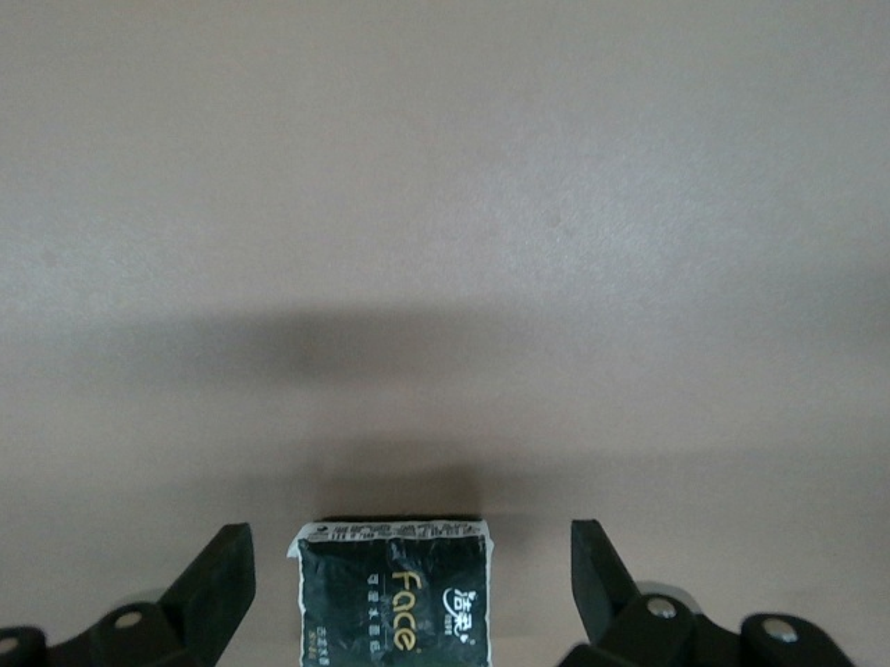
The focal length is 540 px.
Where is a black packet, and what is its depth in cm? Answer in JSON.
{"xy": [394, 591], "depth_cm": 19.0}
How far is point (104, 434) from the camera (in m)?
0.216
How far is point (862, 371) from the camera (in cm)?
20.3
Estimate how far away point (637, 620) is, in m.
0.100
